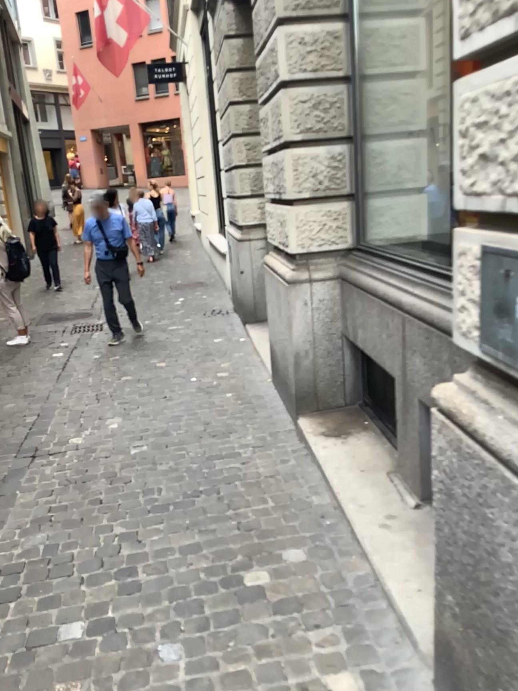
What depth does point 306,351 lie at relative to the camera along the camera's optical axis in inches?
150

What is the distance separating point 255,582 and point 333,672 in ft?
1.81

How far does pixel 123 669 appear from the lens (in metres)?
1.99

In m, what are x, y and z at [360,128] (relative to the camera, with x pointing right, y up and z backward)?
(0.59, 1.25, -3.63)

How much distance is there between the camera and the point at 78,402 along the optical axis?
15.8 feet

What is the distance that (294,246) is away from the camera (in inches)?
149

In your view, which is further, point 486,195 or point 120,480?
point 120,480

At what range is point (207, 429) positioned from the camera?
405 centimetres

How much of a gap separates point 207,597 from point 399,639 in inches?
27.8

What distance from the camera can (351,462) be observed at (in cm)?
326

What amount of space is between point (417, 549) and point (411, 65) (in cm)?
269

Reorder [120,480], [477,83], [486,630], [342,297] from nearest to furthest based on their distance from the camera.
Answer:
[477,83]
[486,630]
[120,480]
[342,297]

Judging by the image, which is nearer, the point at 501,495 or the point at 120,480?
the point at 501,495

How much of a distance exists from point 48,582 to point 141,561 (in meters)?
0.37

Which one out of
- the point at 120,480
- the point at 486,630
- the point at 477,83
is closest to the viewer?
the point at 477,83

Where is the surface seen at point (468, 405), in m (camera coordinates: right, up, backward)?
(0.47, -0.13, -1.41)

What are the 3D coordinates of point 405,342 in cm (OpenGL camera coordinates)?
(65, 1, -279)

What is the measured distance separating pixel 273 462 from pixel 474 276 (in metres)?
2.25

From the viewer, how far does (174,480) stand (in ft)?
10.9

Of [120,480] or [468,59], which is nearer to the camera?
[468,59]

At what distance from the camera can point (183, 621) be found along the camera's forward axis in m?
2.20

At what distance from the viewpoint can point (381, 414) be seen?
3.59 m

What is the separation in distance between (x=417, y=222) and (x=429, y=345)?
1.57 m
